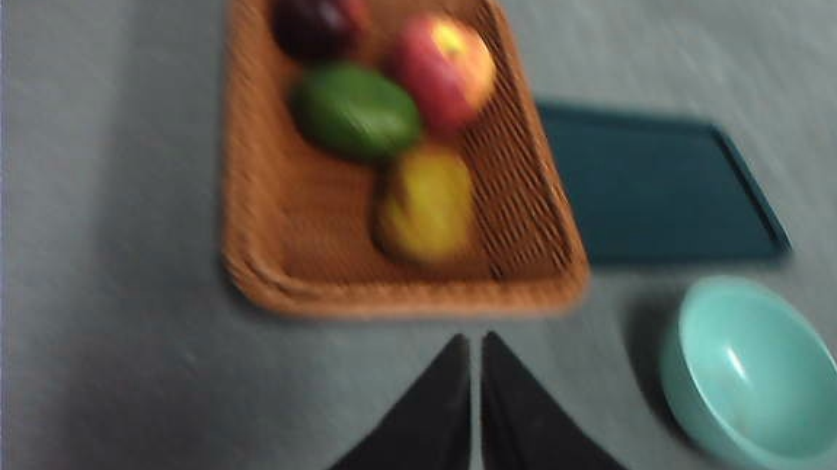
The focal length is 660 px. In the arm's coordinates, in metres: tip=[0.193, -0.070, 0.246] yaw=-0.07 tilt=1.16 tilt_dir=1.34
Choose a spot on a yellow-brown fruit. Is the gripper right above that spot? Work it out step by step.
Yellow-brown fruit: at (427, 202)
Where the gripper would land: below the picture
Error right in the picture ≈ 0.027 m
Error up in the picture ≈ 0.189 m
Picture right, in the arm's axes = (cos(yaw), sin(yaw)) = (cos(-0.07), sin(-0.07)) = (0.998, -0.070)
Picture up, in the arm's axes = (-sin(yaw), cos(yaw)) = (0.070, 0.998)
Move = error right × picture right + error up × picture up = 0.027 × (0.998, -0.070) + 0.189 × (0.070, 0.998) = (0.040, 0.187) m
New position = tip + move = (0.193, -0.070) + (0.040, 0.187) = (0.233, 0.117) m
Distance to move = √(0.040² + 0.187²) = 0.191 m
Lined up (within 0.02 m)? 0.191 ≥ 0.02, so no
